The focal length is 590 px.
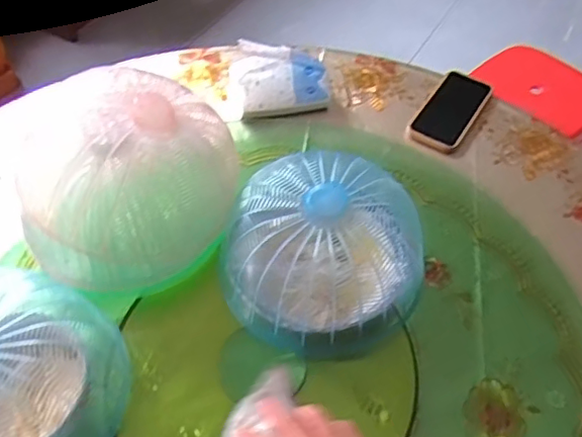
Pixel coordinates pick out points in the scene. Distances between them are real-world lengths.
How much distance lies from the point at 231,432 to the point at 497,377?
30.5 cm

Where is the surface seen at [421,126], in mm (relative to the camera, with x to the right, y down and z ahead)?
(195, -136, 878)

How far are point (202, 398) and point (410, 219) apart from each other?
303 millimetres

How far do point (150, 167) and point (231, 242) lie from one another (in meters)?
0.123

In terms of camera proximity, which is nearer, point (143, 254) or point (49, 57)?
point (143, 254)

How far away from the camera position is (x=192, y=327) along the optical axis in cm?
68.5

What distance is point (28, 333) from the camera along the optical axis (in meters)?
0.566

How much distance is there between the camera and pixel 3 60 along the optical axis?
6.303ft

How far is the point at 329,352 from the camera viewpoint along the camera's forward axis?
661 millimetres

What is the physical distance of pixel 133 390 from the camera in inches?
24.87

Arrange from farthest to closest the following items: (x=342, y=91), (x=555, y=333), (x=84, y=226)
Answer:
(x=342, y=91), (x=555, y=333), (x=84, y=226)

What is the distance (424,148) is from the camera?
85.8cm

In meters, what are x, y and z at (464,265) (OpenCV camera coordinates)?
(0.221, 0.060, 0.752)

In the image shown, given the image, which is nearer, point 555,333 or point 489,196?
point 555,333

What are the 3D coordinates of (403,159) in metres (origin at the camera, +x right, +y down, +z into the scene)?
(0.163, -0.085, 0.852)

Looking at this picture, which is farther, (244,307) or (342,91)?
(342,91)

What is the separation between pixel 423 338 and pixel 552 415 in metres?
0.155

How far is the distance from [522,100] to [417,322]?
0.871m

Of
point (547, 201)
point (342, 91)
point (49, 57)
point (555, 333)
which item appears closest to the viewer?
point (555, 333)

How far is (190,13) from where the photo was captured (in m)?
2.764

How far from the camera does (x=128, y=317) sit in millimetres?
694

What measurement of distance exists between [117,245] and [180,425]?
0.656 ft

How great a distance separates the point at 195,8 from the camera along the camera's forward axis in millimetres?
2771
